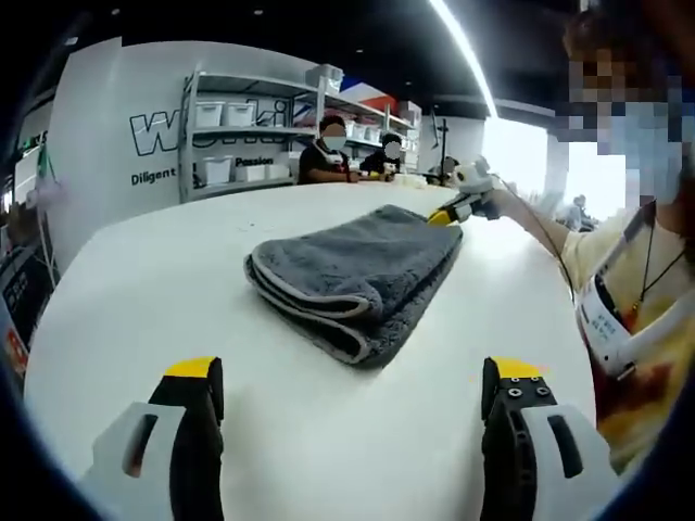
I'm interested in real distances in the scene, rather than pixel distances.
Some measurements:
* **Distance (the spot at pixel (x=354, y=150), the spot at pixel (x=283, y=179)):** 2.0 metres
* **camera range to the spot at pixel (x=283, y=179):** 2.2 metres
* **distance the spot at pixel (x=211, y=177) to the spot at pixel (x=487, y=119):** 5.8 metres
* **the spot at pixel (x=286, y=180)-the spot at pixel (x=485, y=98) closer to camera:** the spot at pixel (x=286, y=180)
* **foreground pick, the spot at pixel (x=211, y=177) vs the spot at pixel (x=487, y=119):** the spot at pixel (x=211, y=177)
* **the spot at pixel (x=354, y=150) depth from viewpoint:** 3.7 metres
